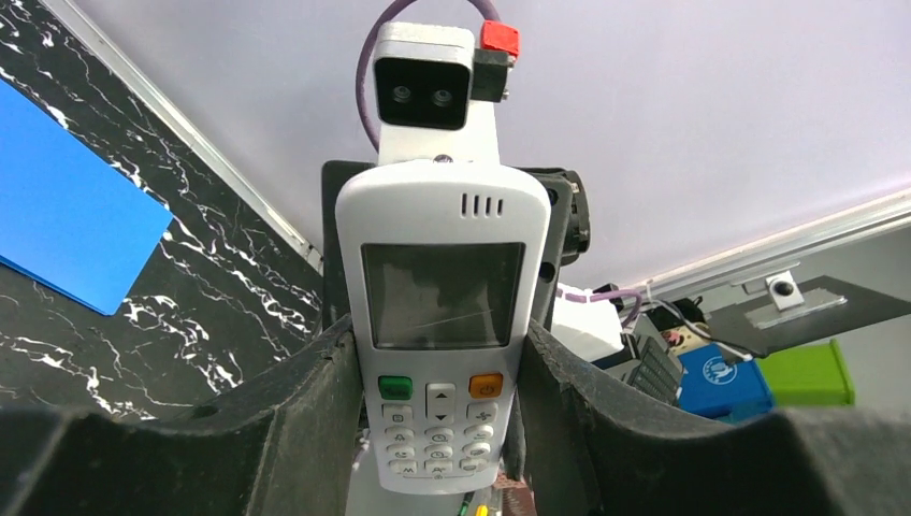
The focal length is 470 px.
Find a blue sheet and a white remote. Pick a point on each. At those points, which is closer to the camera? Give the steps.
Blue sheet: pixel (84, 225), depth ≈ 48.2 cm
White remote: pixel (440, 220), depth ≈ 10.3 cm
Depths: 10.3 < 48.2
Closer to the camera: white remote
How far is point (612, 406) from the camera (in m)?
0.073
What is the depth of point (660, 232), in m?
0.747
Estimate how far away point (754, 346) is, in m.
0.698
